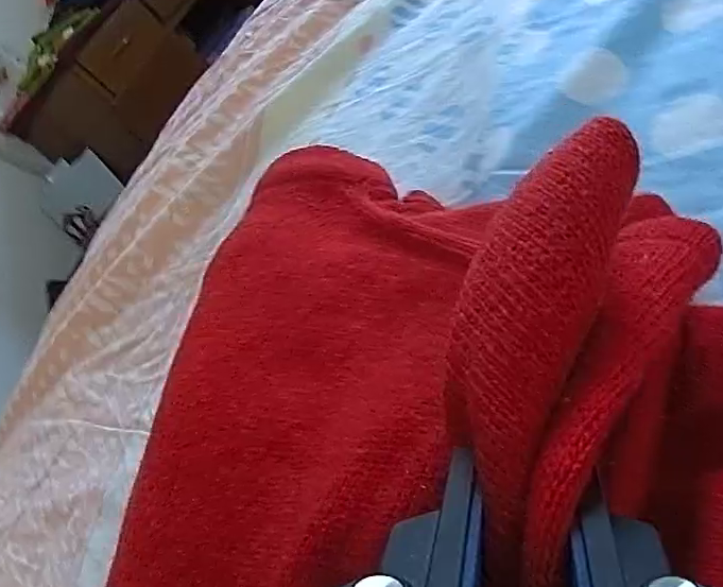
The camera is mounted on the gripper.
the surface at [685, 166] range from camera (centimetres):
18.7
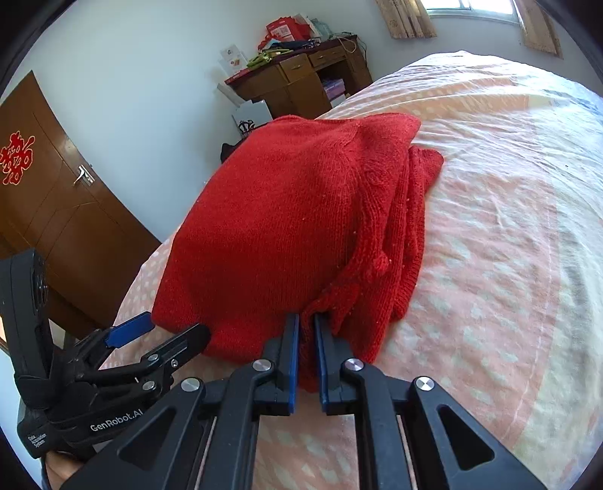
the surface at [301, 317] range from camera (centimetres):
9.9
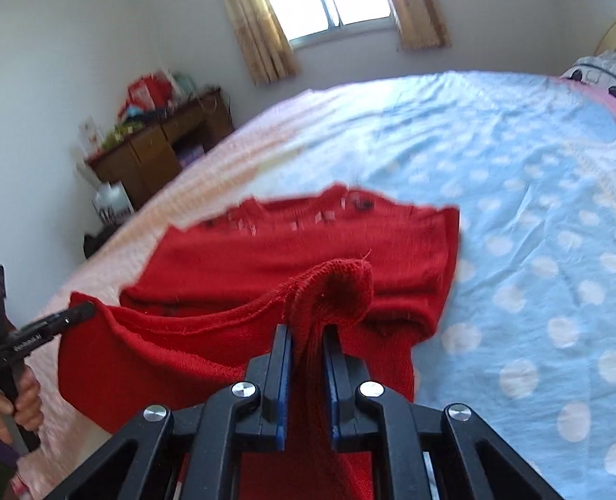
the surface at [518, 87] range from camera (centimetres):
65.1
